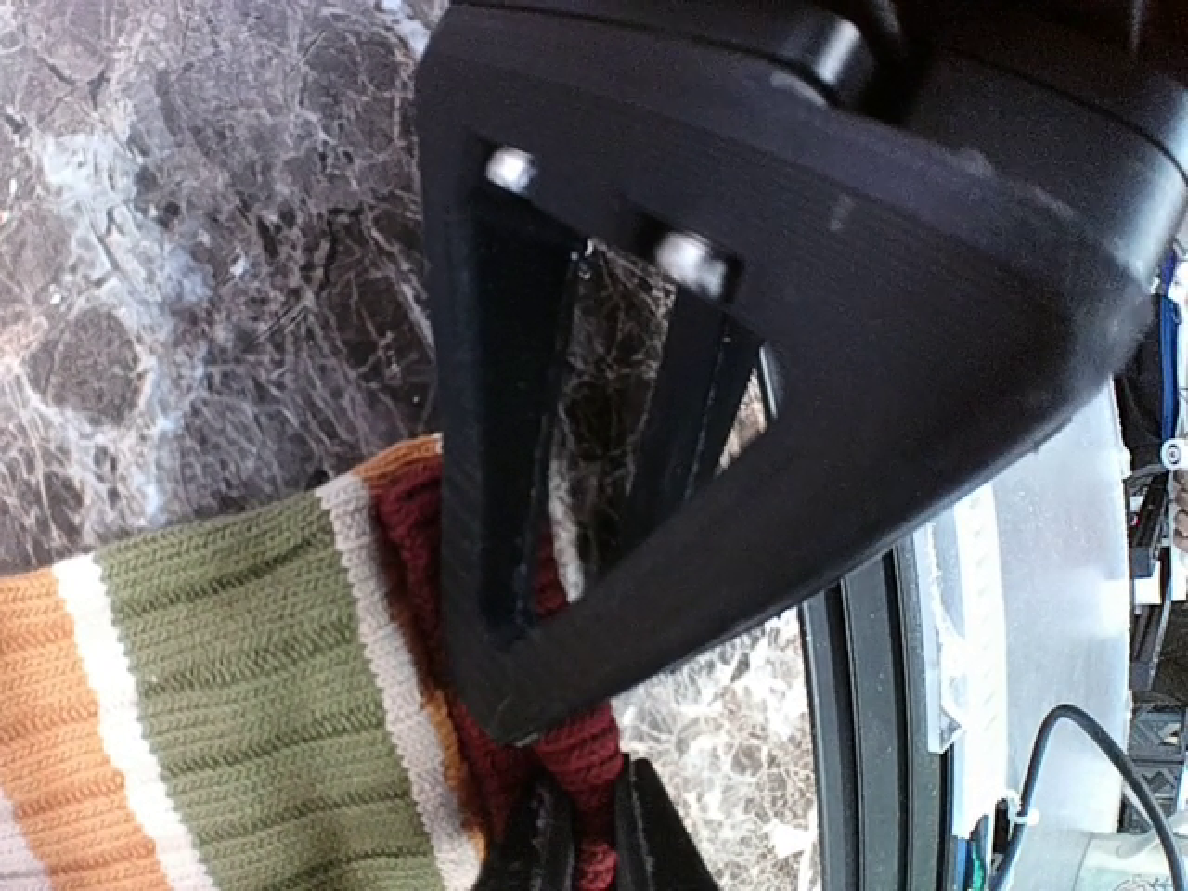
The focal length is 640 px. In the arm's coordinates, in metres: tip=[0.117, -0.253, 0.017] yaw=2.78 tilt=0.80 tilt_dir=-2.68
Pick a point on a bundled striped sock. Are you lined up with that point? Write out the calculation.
Bundled striped sock: at (225, 719)
Spot straight below the gripper: (562, 769)
Gap right in the image: about -0.054 m
Gap up in the image: about 0.017 m
Image right, in the arm's axes = (cos(yaw), sin(yaw)) = (cos(2.78), sin(2.78)) = (-0.935, 0.354)
Image up, in the arm's axes = (-sin(yaw), cos(yaw)) = (-0.354, -0.935)
Move = gap right * image right + gap up * image up = -0.054 * (-0.935, 0.354) + 0.017 * (-0.354, -0.935) = (0.044, -0.035) m
Goal = tip + move = (0.117, -0.253) + (0.044, -0.035) = (0.161, -0.288) m
Distance to move = sqrt(0.044^2 + (-0.035)^2) = 0.056 m
Lined up (within 0.02 m)? 0.056 >= 0.02, so no
